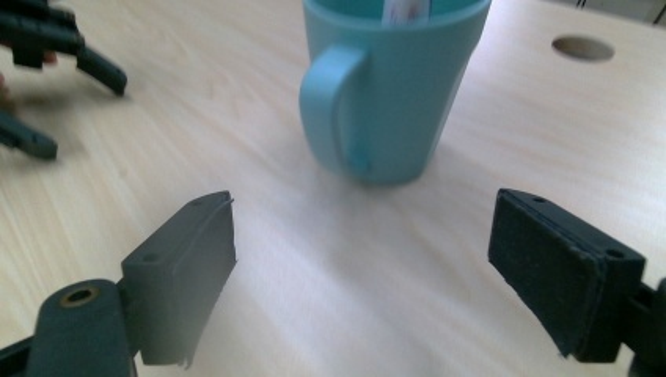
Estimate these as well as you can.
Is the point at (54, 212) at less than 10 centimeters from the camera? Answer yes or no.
no
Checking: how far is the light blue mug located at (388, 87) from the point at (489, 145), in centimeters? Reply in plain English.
The distance separating the light blue mug located at (388, 87) and the point at (489, 145) is roughly 10.5 centimeters.
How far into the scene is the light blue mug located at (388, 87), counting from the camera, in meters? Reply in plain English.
The distance between the lens and the light blue mug located at (388, 87) is 0.152 meters.
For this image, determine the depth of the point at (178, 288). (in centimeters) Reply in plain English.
In camera coordinates, the point at (178, 288) has a depth of 6.5 centimeters.
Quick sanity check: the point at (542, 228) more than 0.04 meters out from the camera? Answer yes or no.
yes
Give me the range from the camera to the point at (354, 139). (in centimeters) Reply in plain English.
The range from the camera to the point at (354, 139) is 18.3 centimeters.
